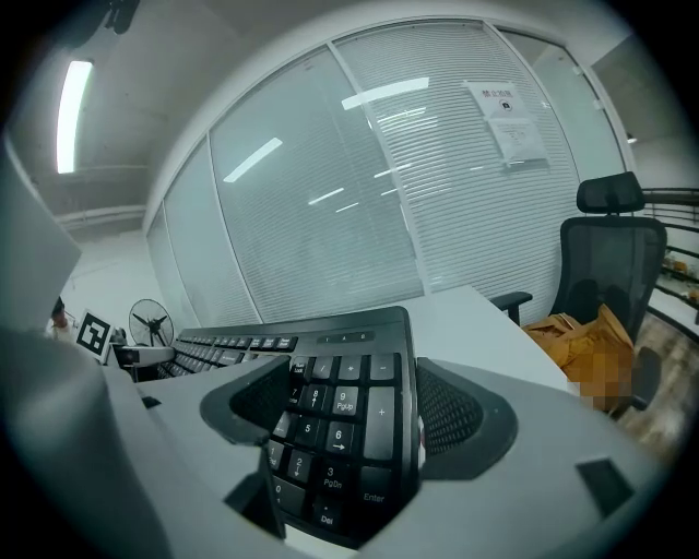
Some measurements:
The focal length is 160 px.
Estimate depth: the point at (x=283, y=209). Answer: 32 inches
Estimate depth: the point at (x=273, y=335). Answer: 4 inches
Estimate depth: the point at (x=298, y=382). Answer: 3 inches
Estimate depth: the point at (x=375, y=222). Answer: 28 inches
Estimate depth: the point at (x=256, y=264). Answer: 37 inches
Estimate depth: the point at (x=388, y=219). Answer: 27 inches
